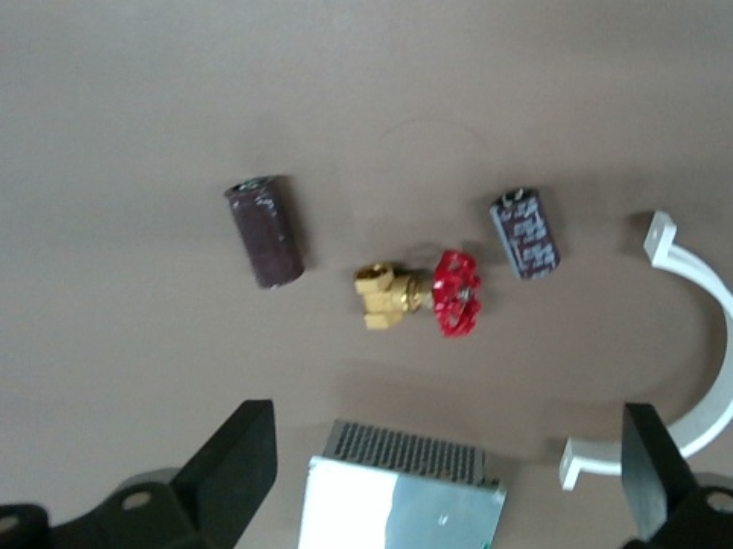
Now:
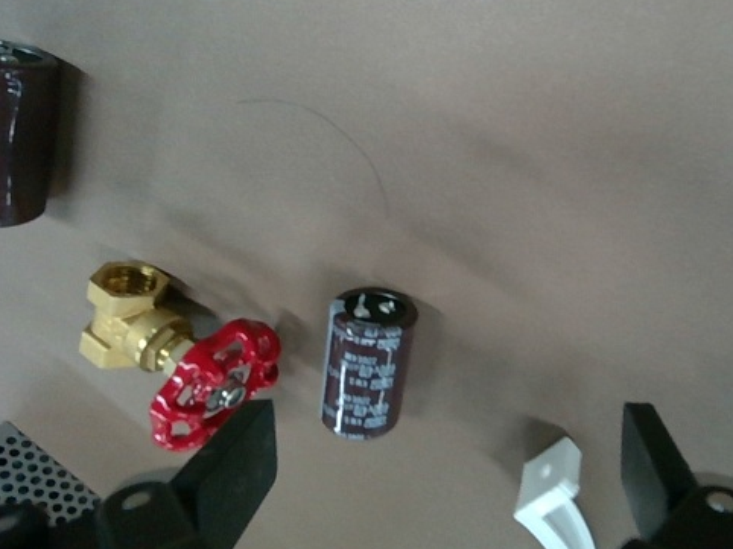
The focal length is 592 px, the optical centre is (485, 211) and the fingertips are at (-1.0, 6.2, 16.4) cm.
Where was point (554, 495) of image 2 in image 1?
[665, 237]
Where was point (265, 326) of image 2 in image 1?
[459, 251]
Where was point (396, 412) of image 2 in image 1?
[557, 249]
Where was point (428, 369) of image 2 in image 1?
[560, 220]
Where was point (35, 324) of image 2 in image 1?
[326, 343]
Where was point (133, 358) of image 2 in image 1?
[401, 310]
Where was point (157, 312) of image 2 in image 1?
[398, 278]
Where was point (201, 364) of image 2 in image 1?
[444, 277]
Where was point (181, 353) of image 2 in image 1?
[426, 289]
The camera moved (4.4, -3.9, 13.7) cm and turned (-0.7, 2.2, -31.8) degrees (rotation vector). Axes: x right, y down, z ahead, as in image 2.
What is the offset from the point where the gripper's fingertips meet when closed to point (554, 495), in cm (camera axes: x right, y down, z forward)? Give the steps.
Match in image 1: (665, 237)
Lens distortion: small
Corrected for the turn = (665, 237) rotated by (0.7, -2.2, 31.8) degrees = (603, 314)
Disparity in y = 314 − 495 = -181 px
Pixels from centre = 314 − 211 = 103 px
Depth = (focal length × move down − pixels from centre × move ahead) / disparity = (592 × (-3.9) − 103 × 13.7) / (-181) = (-2308.8 − 1411.1) / (-181) = -3719.9 / (-181) = 20.6 cm
Right of the camera = (x − centre x) × depth / focal length = (554 − 485) × 20.6 / 592 = 2.4 cm
Down from the camera = (y − centre y) × depth / focal length = (495 − 211) × 20.6 / 592 = 9.9 cm
From the fingertips = (right, down, depth) − fingertips = (2.4, 9.9, 20.6) − (-1.0, 6.2, 16.4) = (3.4, 3.7, 4.2) cm
Between the fingers? no
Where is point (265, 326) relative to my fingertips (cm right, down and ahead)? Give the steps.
Match in image 1: (459, 251)
Lens distortion: small
Corrected for the turn = (459, 251) rotated by (0.7, -2.2, 31.8) degrees = (422, 218)
Disparity in x = 422 − 265 = 157 px
Pixels from centre = 422 − 485 = -63 px
Depth = (focal length × move right − pixels from centre × move ahead) / disparity = (592 × 4.4 − (-63) × 13.7) / 157 = (2604.8 − (-863.1)) / 157 = 3467.9 / 157 = 22.1 cm
Right of the camera = (x − centre x) × depth / focal length = (265 − 485) × 22.1 / 592 = -8.2 cm
Down from the camera = (y − centre y) × depth / focal length = (326 − 211) × 22.1 / 592 = 4.3 cm
From the fingertips = (right, down, depth) − fingertips = (-8.2, 4.3, 22.1) − (-1.0, 6.2, 16.4) = (-7.2, -1.9, 5.7) cm
Between the fingers? no
